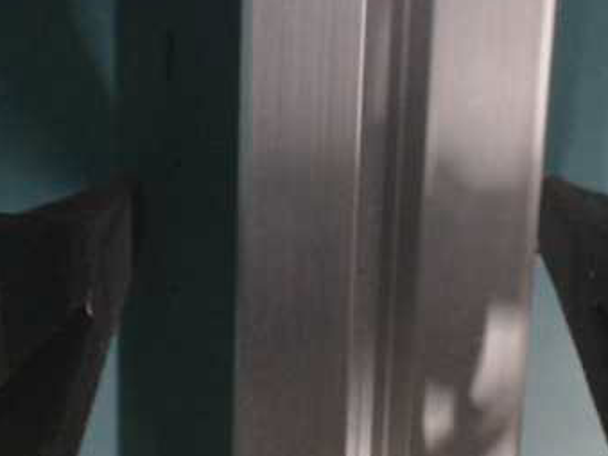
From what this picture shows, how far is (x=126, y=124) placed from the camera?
15.9 centimetres

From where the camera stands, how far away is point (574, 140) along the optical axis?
0.538ft

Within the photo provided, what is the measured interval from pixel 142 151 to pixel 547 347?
0.067m

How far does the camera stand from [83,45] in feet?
0.512

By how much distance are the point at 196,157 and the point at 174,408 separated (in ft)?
0.127

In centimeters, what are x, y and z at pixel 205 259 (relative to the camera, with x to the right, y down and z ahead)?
(-1.4, 0.4, 16.5)

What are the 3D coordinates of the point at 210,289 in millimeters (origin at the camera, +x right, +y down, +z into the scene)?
(-13, 9, 166)

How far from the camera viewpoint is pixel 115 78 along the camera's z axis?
0.516 feet

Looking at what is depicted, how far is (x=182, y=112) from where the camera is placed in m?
0.159

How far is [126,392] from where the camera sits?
17.2cm

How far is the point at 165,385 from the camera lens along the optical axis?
0.172m

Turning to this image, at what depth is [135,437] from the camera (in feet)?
0.571

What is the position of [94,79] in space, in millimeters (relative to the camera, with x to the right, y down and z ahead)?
(-29, -20, 157)

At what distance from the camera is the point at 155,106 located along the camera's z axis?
0.520 ft
